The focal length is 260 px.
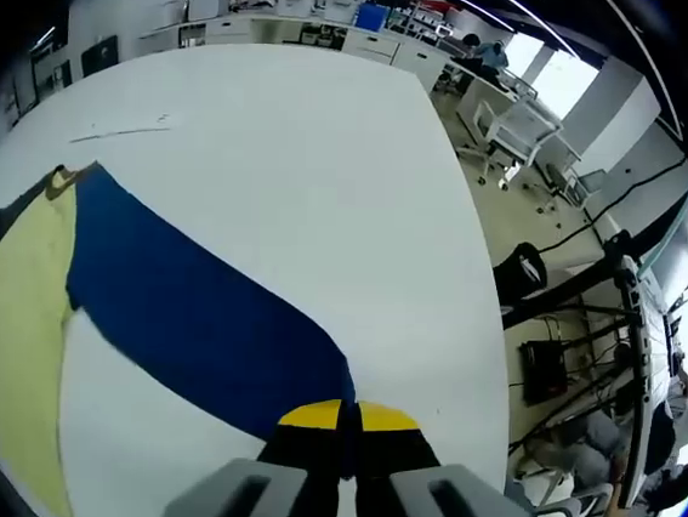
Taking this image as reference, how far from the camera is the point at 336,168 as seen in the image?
0.29 meters

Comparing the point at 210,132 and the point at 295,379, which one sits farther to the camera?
the point at 210,132

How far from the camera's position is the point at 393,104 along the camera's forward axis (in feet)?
1.46

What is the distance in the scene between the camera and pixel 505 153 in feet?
5.31

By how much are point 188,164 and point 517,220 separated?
7.418 feet

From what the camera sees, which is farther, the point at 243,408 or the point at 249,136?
the point at 249,136

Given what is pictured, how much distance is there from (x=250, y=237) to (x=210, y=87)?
38.0 cm

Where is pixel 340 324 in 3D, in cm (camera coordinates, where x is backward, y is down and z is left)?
(-19.1, 5.1, 0.3)

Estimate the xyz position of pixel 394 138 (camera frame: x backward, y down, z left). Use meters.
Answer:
(-0.362, -0.187, -0.078)

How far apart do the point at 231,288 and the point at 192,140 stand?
0.23 meters

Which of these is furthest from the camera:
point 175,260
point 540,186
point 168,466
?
point 540,186

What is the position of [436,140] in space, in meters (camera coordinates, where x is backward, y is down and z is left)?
(-0.404, -0.215, -0.163)

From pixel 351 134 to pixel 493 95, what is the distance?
2317 mm

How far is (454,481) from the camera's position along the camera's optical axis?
4.3 centimetres

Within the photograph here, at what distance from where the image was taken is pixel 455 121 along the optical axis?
2.44m

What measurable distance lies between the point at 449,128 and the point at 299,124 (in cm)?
252.7

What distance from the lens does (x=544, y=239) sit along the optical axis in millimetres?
1808

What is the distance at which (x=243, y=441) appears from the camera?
12.9 centimetres

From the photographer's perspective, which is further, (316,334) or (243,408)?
(316,334)

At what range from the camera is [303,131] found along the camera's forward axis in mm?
316

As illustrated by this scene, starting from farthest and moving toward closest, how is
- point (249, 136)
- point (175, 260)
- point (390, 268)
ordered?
point (249, 136), point (390, 268), point (175, 260)

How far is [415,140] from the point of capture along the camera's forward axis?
1.245 ft

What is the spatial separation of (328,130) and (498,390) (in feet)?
1.24
